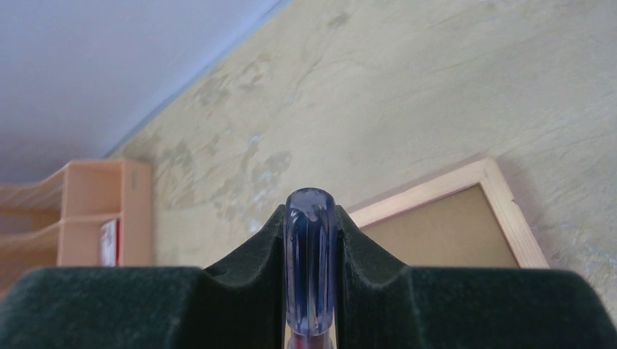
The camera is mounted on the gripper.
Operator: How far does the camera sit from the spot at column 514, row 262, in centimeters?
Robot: 20.7 cm from the camera.
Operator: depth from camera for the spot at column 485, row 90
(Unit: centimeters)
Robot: The depth is 24.1 cm.
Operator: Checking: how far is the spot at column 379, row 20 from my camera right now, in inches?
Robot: Roughly 11.9 in from the viewpoint.
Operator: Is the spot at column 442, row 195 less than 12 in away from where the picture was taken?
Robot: Yep.
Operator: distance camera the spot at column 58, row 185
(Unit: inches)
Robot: I'd estimate 19.3 in.
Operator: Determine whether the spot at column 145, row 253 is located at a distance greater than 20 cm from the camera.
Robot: Yep.
